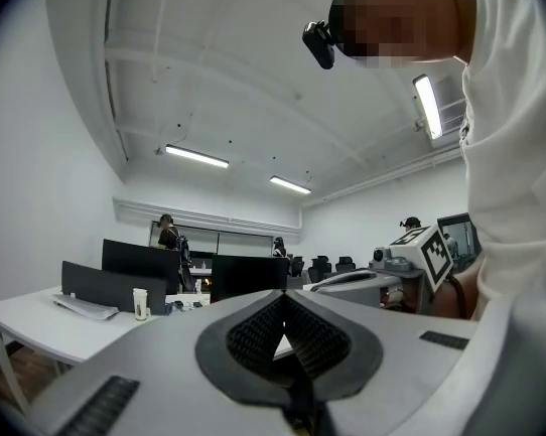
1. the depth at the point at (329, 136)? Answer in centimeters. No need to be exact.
It's roughly 259 centimeters from the lens.
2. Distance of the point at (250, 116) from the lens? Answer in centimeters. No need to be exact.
It's about 241 centimeters away.
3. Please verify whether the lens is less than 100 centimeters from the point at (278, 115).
no
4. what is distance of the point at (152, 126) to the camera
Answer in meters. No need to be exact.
Maybe 2.35 meters.
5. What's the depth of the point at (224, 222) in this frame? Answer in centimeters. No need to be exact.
393 centimeters.
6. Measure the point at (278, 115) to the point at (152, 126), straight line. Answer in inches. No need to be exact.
About 101 inches apart.
